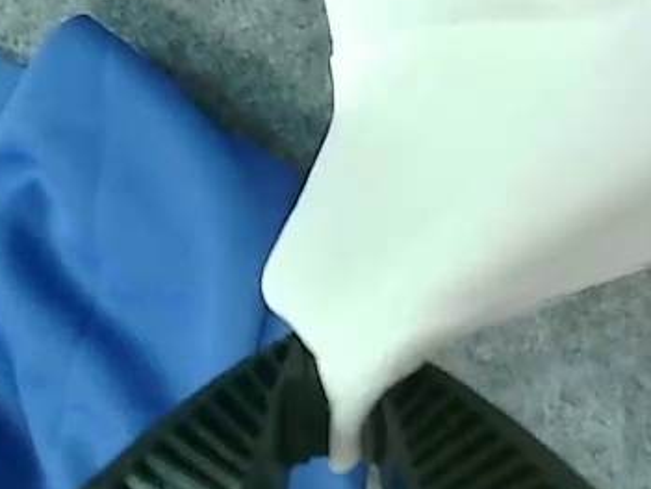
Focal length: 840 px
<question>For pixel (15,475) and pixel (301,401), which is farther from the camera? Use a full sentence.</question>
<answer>Of pixel (15,475) and pixel (301,401), the one sitting further away is pixel (15,475).</answer>
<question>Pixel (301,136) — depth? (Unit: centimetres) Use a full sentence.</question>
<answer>The range from the camera to pixel (301,136) is 19.2cm.</answer>
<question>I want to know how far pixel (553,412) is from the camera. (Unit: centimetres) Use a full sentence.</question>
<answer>The distance between the lens and pixel (553,412) is 19.2cm.</answer>
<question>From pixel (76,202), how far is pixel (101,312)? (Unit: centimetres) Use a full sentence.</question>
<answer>A straight line from pixel (76,202) to pixel (101,312) would be 2.4cm long.</answer>
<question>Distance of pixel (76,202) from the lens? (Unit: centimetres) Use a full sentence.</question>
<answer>By my estimate, pixel (76,202) is 18.1cm from the camera.</answer>
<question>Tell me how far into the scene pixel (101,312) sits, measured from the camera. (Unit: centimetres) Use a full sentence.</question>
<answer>The estimated depth of pixel (101,312) from the camera is 18.0cm.</answer>
